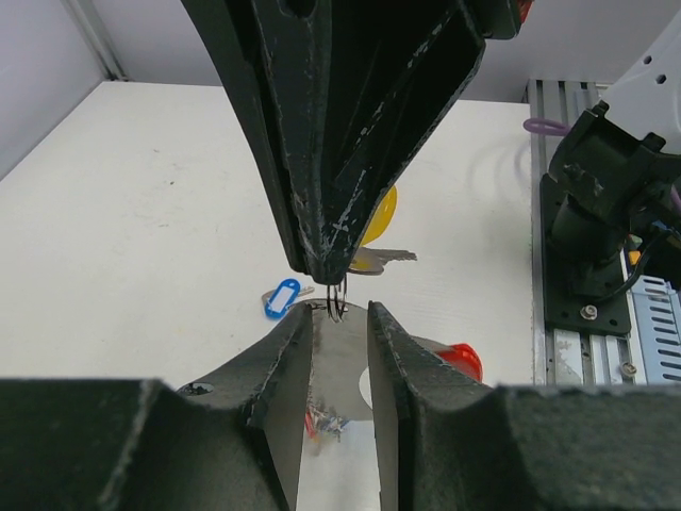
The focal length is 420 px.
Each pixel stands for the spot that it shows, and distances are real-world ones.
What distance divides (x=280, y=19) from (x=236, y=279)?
1.249 feet

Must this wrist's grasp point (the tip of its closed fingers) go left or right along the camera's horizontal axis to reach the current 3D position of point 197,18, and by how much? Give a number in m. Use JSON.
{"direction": "left", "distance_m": 0.031}

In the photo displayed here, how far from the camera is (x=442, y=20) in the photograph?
3.83 inches

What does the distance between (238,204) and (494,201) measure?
0.979 ft

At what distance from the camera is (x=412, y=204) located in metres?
0.478

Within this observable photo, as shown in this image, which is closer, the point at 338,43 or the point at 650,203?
the point at 338,43

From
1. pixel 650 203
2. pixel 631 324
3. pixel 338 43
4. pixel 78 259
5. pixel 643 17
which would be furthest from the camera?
pixel 643 17

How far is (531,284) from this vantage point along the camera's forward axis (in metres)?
0.402

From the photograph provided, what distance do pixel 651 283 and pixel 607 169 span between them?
158 mm

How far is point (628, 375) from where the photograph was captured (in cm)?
34.1

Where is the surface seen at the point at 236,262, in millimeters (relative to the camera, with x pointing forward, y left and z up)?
(452, 113, -3)

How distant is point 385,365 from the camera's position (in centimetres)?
9.1

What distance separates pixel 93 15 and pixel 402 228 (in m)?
0.653

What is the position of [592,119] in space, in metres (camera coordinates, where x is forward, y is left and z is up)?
(0.310, -0.188, 0.105)

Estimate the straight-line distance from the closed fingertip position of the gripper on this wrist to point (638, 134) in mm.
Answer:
274

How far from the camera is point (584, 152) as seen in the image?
0.319 m

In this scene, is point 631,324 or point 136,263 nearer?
point 631,324

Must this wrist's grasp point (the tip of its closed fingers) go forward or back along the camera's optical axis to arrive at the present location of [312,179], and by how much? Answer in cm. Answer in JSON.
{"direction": "back", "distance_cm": 4.9}

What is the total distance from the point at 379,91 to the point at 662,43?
0.283 m

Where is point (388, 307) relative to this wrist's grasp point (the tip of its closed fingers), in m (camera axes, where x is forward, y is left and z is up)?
(0.253, -0.046, -0.028)

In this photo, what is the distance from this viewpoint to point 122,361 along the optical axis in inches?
15.52

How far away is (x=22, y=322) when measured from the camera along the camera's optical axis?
0.432 meters

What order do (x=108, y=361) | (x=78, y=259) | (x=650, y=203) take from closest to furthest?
(x=650, y=203), (x=108, y=361), (x=78, y=259)

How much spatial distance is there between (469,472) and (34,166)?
72.7cm

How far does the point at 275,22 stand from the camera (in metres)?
0.077

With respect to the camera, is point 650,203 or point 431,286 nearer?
point 650,203

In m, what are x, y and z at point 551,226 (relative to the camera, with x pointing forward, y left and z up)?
(0.420, -0.213, 0.034)
